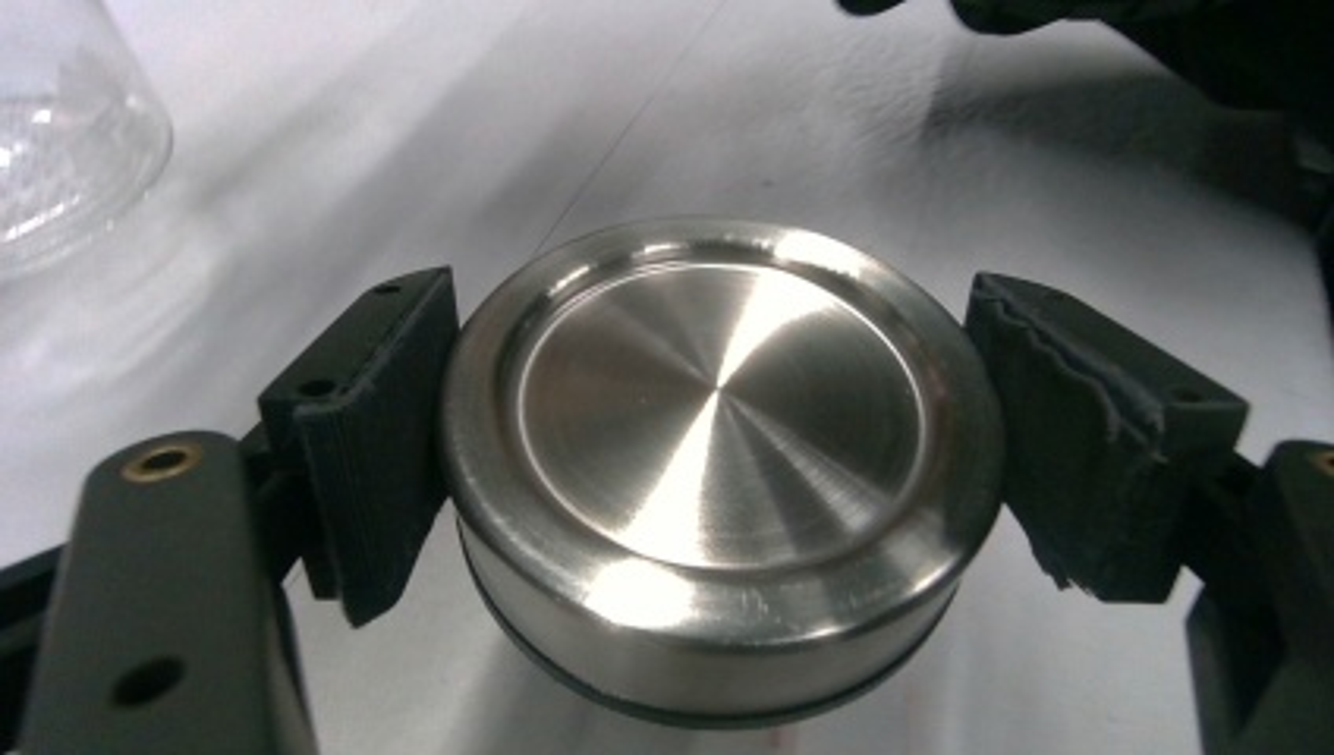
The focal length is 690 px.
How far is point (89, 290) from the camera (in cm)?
16.8
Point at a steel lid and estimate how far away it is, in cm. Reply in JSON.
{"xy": [718, 432], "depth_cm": 8.3}
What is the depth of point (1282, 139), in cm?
23.0
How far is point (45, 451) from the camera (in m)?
0.143
